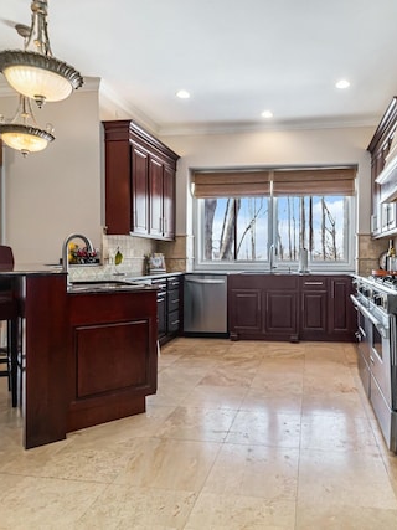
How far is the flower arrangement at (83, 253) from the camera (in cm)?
392.2
